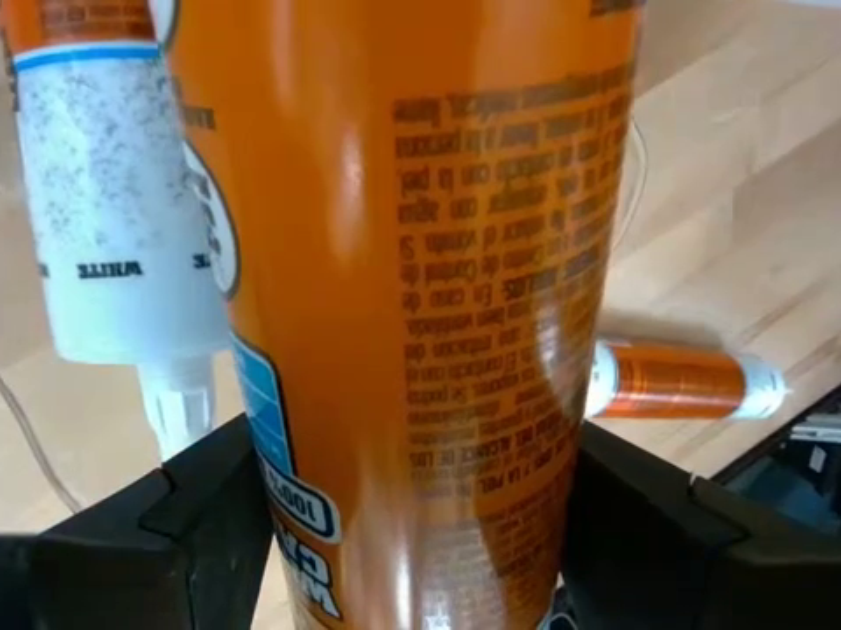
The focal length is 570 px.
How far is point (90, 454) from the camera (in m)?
0.261
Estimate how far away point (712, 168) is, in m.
0.336
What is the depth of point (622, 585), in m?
0.068
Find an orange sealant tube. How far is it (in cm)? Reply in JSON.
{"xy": [652, 382], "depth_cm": 33.2}
